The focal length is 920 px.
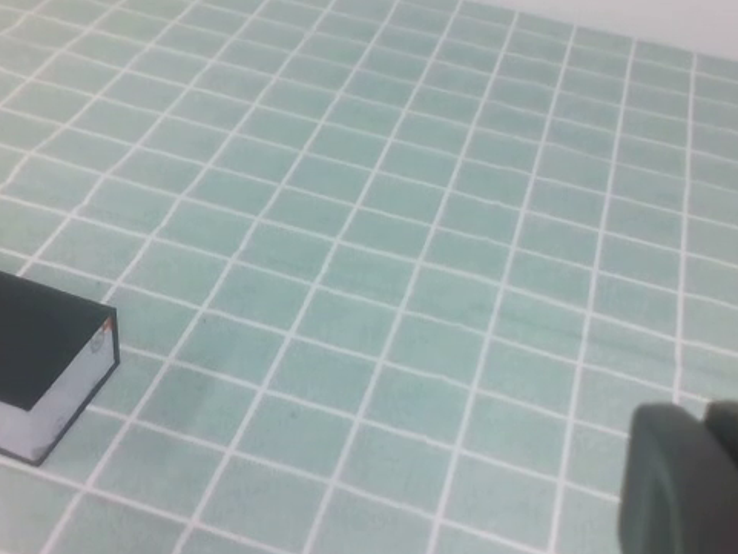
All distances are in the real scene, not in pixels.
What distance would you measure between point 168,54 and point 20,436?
0.35m

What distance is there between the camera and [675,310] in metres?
0.51

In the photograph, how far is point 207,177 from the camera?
551 mm

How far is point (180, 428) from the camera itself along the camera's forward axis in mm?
407

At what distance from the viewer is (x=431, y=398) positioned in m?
0.44

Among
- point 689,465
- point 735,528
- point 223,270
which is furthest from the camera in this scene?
point 223,270

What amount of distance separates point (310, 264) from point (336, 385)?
0.09m

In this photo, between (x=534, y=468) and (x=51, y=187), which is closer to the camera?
(x=534, y=468)

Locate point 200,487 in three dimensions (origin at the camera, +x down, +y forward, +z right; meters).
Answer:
(0.089, 0.386, -0.071)

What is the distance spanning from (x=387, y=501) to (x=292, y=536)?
45 millimetres

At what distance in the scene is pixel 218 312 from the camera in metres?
0.47

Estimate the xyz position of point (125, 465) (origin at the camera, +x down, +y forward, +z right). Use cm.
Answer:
(8.0, 38.9, -10.4)

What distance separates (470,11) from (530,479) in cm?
46.8

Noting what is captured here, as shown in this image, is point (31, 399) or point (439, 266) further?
point (439, 266)

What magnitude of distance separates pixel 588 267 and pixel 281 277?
17.6cm

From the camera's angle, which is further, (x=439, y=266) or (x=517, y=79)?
(x=517, y=79)

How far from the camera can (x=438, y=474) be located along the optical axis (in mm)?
406

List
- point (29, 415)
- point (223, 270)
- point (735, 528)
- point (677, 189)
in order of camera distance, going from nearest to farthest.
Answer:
point (735, 528), point (29, 415), point (223, 270), point (677, 189)

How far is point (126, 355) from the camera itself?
1.434ft

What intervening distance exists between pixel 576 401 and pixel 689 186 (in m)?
0.22

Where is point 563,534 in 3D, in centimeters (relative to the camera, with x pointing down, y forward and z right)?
(10.9, 39.3, 8.2)

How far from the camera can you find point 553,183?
591 millimetres

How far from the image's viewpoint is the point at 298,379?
1.439 feet
